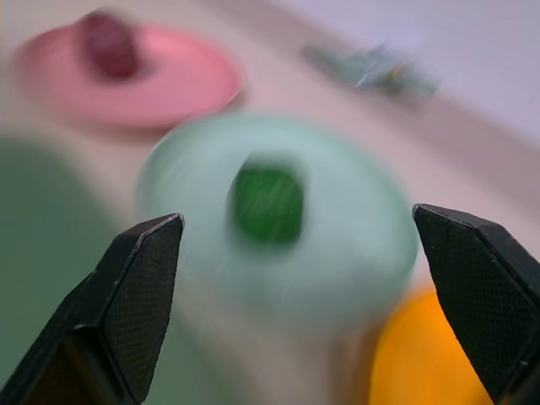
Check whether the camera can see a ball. yes
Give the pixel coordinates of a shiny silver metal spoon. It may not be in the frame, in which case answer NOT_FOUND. NOT_FOUND
